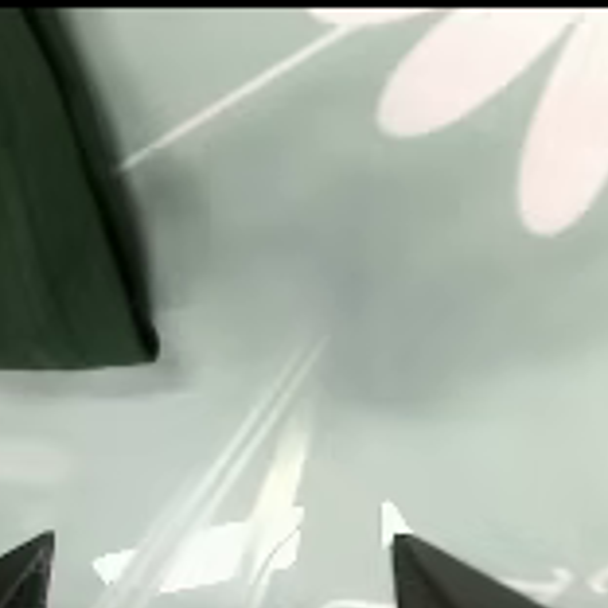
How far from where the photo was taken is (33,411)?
0.232 metres

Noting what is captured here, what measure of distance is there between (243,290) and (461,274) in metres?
0.046

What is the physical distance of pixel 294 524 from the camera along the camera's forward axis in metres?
0.220

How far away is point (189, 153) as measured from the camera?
0.180 meters

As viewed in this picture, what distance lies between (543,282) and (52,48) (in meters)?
0.105

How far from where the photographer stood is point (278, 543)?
0.225m

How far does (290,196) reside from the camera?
0.178 meters

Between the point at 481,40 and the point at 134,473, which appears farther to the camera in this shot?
the point at 134,473

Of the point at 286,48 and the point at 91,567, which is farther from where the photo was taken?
the point at 91,567

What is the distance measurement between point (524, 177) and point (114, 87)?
80 mm

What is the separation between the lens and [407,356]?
18.6cm

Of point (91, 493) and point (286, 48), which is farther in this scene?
point (91, 493)

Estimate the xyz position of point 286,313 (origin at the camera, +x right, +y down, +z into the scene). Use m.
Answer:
(-0.004, 0.002, 0.191)

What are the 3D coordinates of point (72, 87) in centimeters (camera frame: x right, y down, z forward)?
(-4.7, -4.4, 18.2)

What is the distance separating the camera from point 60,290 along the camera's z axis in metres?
0.199

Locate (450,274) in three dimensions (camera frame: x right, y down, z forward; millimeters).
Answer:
(28, -5, 175)

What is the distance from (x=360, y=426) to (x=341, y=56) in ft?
0.261

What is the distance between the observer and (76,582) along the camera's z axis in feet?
0.865

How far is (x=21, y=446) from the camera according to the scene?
241 mm

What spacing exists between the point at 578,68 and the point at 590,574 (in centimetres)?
10.9
